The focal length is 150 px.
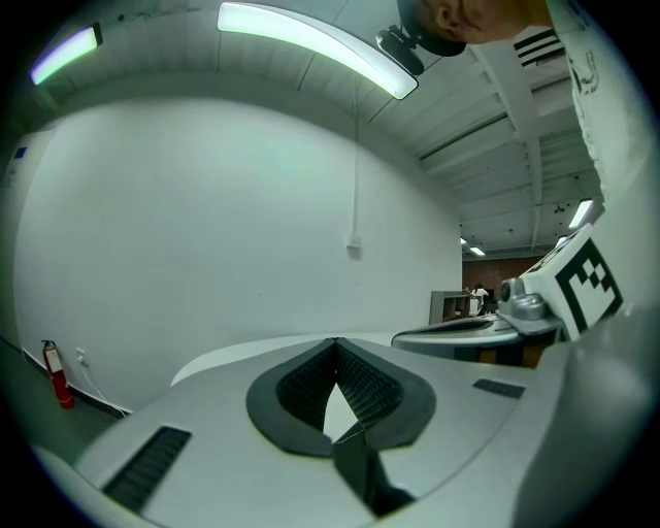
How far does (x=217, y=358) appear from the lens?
0.430 metres

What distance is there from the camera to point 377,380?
61 millimetres

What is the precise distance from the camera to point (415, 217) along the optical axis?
1.297 metres

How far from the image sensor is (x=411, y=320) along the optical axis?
1.201m

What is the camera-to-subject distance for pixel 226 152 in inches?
25.39

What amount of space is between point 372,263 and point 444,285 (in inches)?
43.95

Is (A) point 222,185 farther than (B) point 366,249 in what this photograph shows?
No

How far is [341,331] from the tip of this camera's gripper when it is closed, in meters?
0.872

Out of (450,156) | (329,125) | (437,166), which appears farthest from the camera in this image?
(437,166)

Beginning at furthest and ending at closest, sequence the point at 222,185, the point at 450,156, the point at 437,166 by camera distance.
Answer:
the point at 437,166 > the point at 450,156 > the point at 222,185

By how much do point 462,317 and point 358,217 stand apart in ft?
5.621

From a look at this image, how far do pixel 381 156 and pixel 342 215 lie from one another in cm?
75.5

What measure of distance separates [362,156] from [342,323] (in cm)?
122.6

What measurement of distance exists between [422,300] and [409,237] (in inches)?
22.98

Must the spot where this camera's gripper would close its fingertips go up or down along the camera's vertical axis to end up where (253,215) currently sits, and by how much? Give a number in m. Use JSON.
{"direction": "up", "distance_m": 0.299}

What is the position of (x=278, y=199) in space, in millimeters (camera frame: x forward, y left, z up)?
(776, 278, 345)

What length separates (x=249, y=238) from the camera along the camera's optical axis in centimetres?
70.5

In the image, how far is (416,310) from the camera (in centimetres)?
123.0

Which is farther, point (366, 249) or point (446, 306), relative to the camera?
point (446, 306)

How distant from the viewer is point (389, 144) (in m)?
1.236

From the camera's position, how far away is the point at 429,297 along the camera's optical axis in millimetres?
1337

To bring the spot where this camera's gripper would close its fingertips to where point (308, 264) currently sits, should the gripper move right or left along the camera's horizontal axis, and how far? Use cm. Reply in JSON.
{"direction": "left", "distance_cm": 12.7}

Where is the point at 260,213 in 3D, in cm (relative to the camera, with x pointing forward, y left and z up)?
(73.3, 35.9, 25.4)

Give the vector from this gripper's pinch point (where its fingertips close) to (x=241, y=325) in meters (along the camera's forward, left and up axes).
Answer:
(0.556, 0.439, -0.247)

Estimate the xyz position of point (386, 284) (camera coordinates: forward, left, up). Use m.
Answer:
(1.082, -0.401, -0.148)

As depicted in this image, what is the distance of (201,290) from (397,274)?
1239mm

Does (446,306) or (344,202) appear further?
(446,306)
